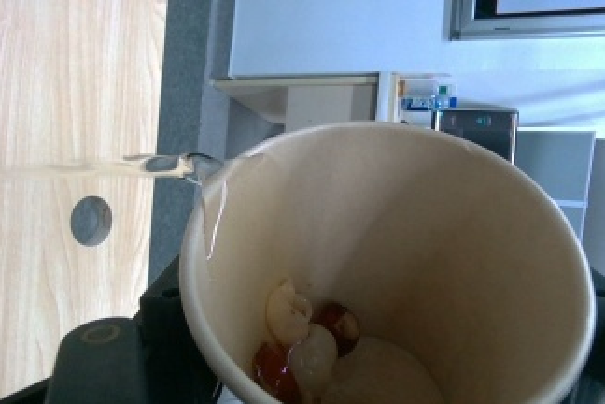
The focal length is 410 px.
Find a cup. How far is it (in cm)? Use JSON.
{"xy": [372, 210], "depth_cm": 12.1}
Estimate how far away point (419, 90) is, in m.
1.511
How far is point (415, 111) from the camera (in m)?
1.603
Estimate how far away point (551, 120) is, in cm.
181.0
